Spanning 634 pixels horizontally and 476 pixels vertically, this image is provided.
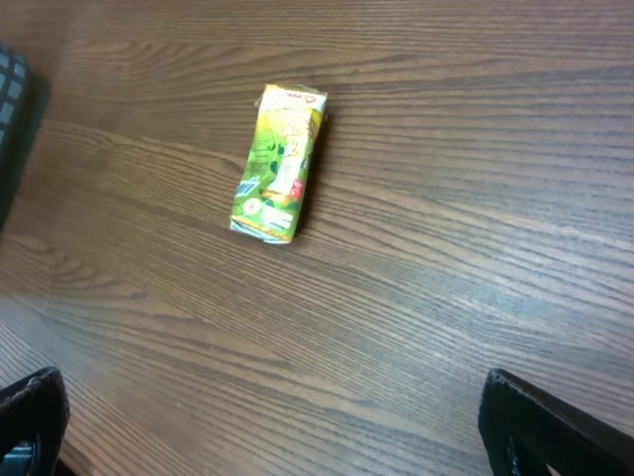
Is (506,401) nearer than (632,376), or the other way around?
(506,401)

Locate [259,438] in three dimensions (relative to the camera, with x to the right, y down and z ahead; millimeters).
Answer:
(-49, 170, 360)

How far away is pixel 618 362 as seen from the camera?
28.4 cm

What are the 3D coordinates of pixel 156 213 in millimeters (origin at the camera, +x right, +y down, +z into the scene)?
(-177, -27, 455)

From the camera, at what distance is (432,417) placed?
0.32m

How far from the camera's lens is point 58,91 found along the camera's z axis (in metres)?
0.57

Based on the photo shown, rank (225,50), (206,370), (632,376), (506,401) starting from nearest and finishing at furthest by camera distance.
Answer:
(506,401), (632,376), (206,370), (225,50)

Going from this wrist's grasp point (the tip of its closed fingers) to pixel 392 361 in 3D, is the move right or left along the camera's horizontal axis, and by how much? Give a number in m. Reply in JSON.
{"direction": "right", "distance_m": 0.067}

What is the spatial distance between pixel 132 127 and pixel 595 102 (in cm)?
45.6

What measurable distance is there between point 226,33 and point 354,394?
39.6 cm

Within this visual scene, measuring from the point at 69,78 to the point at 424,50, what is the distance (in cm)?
49.0

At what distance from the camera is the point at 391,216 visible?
0.36 meters

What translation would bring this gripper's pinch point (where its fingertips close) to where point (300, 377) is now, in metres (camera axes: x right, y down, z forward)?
(-0.004, 0.082, 0.263)

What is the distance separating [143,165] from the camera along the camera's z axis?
478 mm

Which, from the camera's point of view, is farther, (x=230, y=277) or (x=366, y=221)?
(x=230, y=277)

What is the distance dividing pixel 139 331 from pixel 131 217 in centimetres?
12.9

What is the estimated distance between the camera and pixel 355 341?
346 mm

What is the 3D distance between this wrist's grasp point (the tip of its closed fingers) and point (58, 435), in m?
0.05

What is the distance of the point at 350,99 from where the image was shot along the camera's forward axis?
392 mm

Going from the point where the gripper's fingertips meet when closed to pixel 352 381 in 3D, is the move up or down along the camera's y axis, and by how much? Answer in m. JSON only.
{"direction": "down", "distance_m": 0.078}

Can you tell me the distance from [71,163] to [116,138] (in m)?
0.08

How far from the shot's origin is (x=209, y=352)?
1.296 feet

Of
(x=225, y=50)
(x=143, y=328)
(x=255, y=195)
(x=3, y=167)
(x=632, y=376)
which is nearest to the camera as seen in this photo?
(x=632, y=376)

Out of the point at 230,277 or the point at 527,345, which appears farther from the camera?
the point at 230,277

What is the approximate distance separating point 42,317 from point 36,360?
5.1 cm

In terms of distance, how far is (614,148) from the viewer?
0.31 meters

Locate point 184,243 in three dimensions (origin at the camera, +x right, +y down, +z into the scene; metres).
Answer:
(-0.138, 0.006, 0.432)
